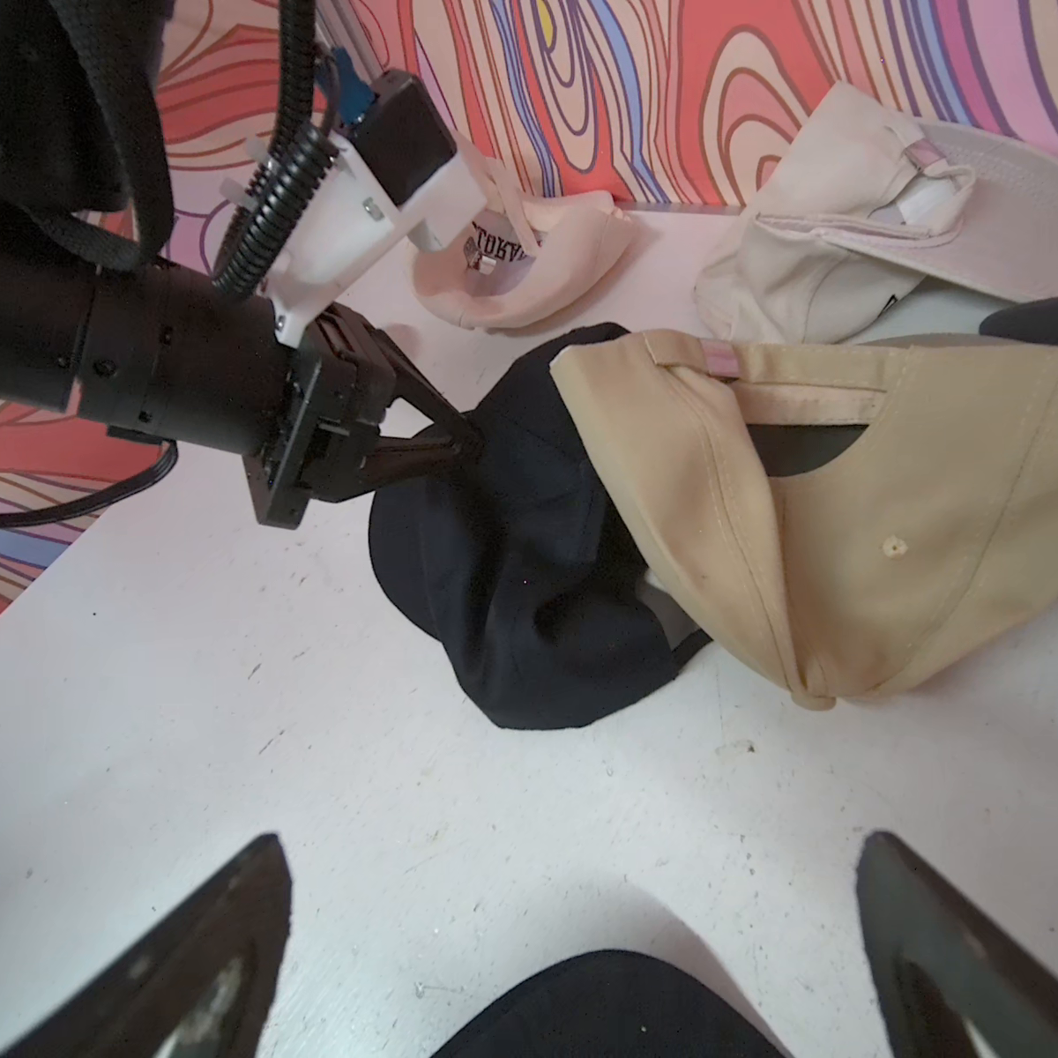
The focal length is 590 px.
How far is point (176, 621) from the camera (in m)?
0.439
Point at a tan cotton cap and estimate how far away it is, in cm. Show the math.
Location: (851, 570)
Opposite edges: (867, 697), (875, 347)
Apparent span = sqrt((875 - 867)**2 + (697 - 347)**2) = 350 px
Physical span ~ 14.1 cm
Depth = focal length * physical span / apparent span = 590 * 14.1 / 350 = 23.8 cm
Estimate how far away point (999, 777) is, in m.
0.220
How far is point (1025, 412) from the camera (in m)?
0.208
